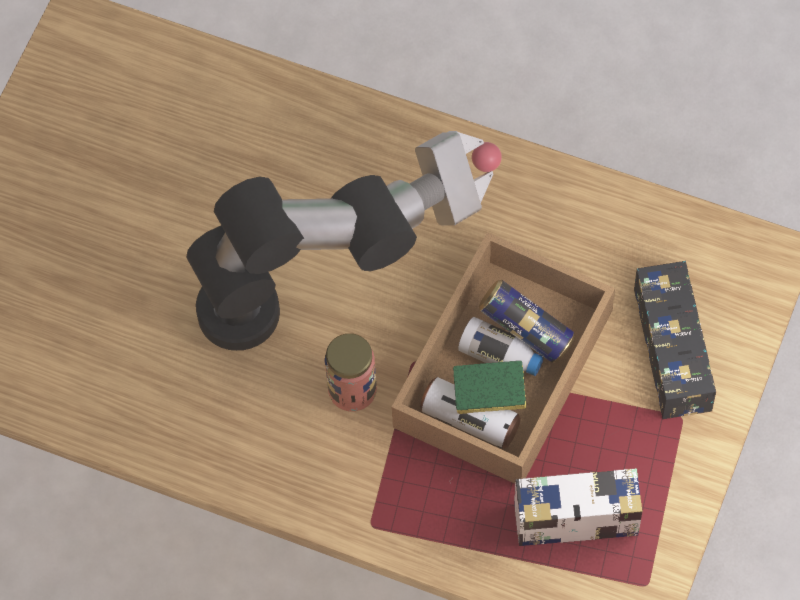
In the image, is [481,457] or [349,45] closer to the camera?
[481,457]

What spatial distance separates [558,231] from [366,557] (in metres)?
0.57

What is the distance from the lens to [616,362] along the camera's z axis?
3.81 m

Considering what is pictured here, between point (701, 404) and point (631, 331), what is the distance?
0.16m

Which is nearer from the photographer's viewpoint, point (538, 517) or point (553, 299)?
point (538, 517)

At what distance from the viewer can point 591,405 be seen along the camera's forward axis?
3787 millimetres

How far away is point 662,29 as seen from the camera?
15.966 feet

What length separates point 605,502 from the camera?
362.3cm

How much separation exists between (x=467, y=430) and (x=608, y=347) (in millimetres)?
247

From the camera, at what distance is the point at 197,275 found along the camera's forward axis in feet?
12.22

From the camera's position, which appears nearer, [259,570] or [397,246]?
[397,246]

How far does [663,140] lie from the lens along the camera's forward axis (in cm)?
477.1

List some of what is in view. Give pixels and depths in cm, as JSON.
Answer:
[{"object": "sponge", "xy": [489, 387], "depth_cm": 370.5}]

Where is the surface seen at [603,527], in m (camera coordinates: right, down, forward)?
(0.277, 0.310, 3.661)

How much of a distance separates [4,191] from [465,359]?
0.73m

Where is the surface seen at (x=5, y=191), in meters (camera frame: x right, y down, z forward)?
(-0.579, -0.159, 3.952)

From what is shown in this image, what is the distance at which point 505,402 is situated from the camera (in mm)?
3699

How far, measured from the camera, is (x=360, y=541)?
3.71 m
